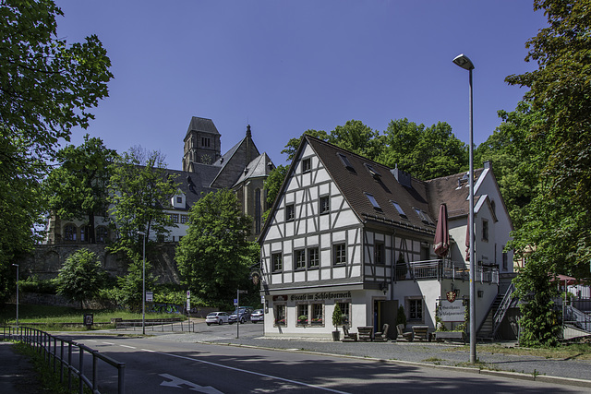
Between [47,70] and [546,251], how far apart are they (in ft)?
56.0

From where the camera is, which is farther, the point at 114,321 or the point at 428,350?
the point at 114,321

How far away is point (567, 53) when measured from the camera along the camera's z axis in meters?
15.1

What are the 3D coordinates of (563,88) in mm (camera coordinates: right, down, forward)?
(6970, -2831, 13859)

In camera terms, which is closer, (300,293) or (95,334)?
(300,293)

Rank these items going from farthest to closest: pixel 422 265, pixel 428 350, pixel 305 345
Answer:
1. pixel 422 265
2. pixel 305 345
3. pixel 428 350

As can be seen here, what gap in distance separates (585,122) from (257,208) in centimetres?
6439

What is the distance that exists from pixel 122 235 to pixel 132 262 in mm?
3709

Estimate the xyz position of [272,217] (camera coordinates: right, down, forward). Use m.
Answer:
(-1.41, 1.26, 33.19)

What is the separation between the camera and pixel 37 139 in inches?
453

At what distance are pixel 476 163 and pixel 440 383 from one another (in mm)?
43866

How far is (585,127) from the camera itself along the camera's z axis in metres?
14.5

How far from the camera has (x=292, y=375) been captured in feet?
41.2

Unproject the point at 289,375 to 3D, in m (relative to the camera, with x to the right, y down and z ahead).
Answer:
(-0.14, 4.20, 12.56)

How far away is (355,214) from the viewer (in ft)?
90.9

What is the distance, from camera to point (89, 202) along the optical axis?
6506 centimetres

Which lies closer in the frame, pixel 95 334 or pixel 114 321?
pixel 95 334

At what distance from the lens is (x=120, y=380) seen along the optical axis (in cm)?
666

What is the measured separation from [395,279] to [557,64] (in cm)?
1622

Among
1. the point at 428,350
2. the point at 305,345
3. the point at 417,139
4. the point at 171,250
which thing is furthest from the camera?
the point at 171,250

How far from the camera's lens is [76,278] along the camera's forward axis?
53875 mm

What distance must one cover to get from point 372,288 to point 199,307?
28.5 metres

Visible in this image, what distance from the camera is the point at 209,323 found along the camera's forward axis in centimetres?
4566
